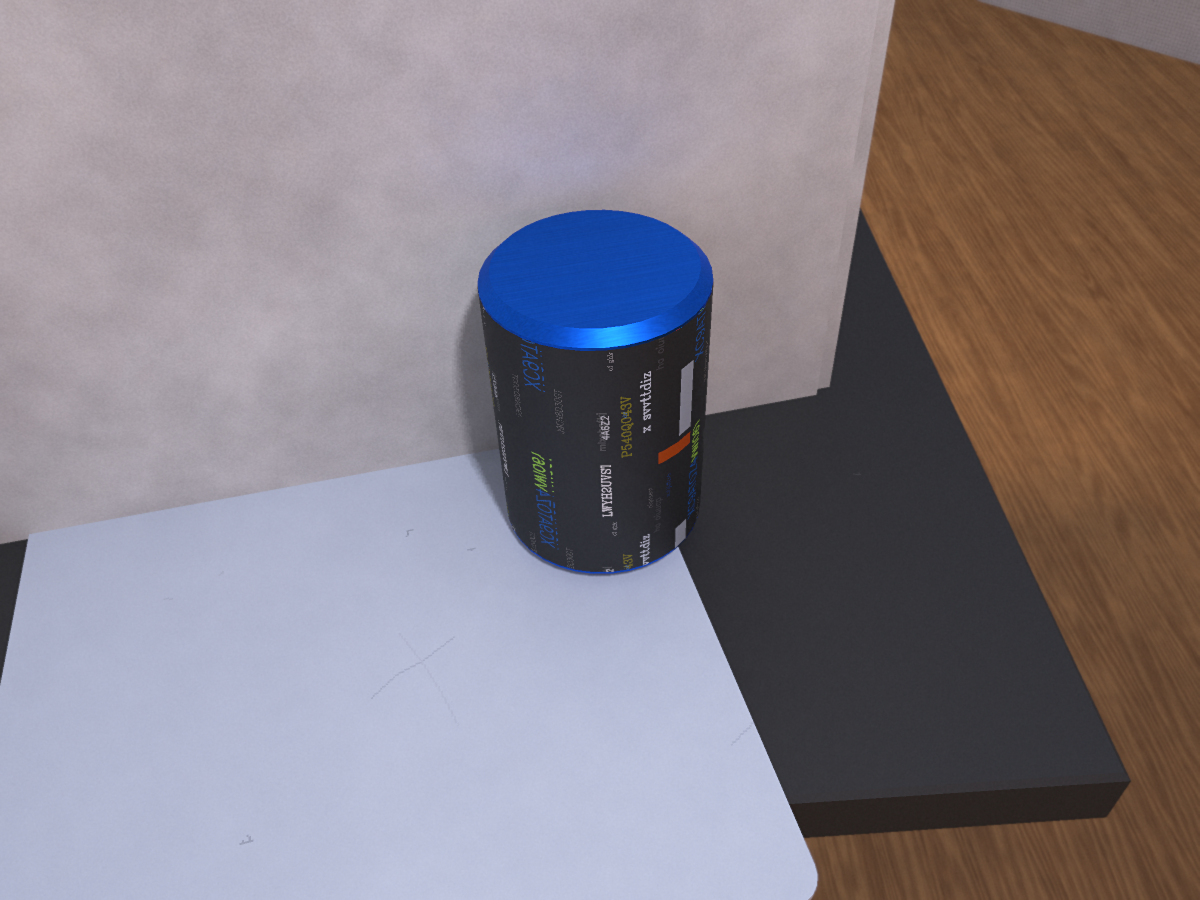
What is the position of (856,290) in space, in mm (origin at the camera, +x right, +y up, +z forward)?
(125, 78, 493)

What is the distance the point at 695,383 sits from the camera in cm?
32.2

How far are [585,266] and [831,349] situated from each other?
153 millimetres

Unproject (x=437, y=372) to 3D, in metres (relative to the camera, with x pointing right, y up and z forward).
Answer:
(-0.061, 0.029, 0.381)

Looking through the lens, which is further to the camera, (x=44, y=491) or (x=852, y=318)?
(x=852, y=318)

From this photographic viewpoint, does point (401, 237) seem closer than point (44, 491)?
Yes

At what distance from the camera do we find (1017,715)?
1.057ft

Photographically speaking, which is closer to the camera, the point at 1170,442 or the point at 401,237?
the point at 401,237

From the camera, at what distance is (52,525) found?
1.271 ft

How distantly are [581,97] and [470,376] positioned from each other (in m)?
0.115

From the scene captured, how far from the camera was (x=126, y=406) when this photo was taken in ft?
1.178

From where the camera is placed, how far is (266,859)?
0.960 feet

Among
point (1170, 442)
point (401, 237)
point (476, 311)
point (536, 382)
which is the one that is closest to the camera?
point (536, 382)

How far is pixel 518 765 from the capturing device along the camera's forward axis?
0.312 meters

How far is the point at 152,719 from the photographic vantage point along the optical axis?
0.327 meters

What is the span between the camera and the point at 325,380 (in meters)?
0.372

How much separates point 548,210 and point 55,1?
15.4 centimetres

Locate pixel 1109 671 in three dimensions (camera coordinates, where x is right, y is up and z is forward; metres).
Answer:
(0.666, -0.289, 1.317)

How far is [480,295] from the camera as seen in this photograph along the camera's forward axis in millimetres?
310

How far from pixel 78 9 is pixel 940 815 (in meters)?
0.343

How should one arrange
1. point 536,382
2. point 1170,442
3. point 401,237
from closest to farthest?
point 536,382
point 401,237
point 1170,442

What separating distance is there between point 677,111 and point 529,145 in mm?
50

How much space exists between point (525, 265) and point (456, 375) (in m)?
0.082
